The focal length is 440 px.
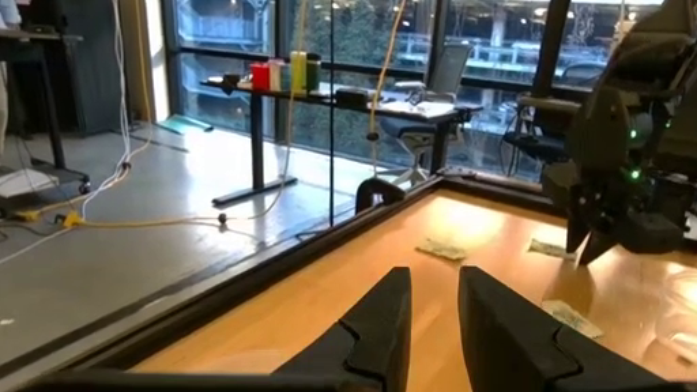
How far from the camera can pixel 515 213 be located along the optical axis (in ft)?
2.403

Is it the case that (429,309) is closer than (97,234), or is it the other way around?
(429,309)

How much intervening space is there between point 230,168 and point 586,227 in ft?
11.467

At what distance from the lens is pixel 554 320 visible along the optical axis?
7.0 cm

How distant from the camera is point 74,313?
186.5cm

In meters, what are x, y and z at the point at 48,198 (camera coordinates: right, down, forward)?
(-1.913, 0.016, 2.955)

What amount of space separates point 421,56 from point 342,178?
3.838 feet

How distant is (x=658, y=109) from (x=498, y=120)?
3.023 meters

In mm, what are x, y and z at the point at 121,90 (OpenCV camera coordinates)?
(-2147, -1002, 4382)

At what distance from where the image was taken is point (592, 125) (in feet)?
1.360

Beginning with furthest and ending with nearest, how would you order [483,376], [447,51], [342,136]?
1. [342,136]
2. [447,51]
3. [483,376]

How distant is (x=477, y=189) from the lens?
2.625 feet

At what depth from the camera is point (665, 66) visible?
0.414m

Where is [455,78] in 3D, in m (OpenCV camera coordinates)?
(0.747, -0.817, 3.033)

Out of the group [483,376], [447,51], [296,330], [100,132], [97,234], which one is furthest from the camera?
[100,132]

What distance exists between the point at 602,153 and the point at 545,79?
2.594 feet

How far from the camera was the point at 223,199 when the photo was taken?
10.025ft

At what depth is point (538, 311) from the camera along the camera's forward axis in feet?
0.243

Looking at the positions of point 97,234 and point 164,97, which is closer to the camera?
point 97,234

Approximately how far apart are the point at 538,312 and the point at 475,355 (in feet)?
0.058

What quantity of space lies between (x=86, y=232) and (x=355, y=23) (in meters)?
2.481

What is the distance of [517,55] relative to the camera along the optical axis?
3.164m

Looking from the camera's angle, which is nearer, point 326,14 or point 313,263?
point 313,263
